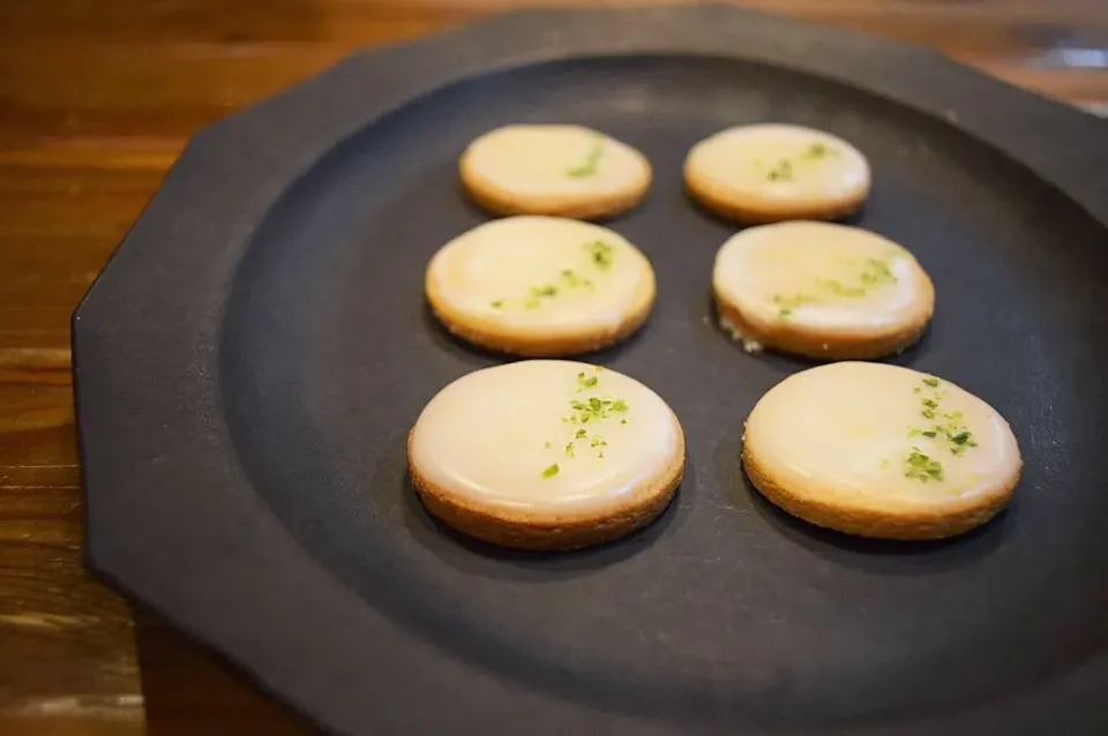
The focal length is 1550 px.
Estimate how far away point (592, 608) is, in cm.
29.3
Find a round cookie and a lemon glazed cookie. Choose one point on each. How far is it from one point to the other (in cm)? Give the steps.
Round cookie: pixel (546, 455), depth ≈ 30.7 cm
Lemon glazed cookie: pixel (881, 452), depth ≈ 31.2 cm
Offset in the image plane ≈ 6.7 cm
Depth offset = 31.2 - 30.7 = 0.5 cm
Total distance = sqrt(offset in the image plane^2 + depth offset^2) = sqrt(6.7^2 + 0.5^2) = 6.7 cm
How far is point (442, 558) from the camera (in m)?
0.301
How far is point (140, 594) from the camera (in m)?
0.265
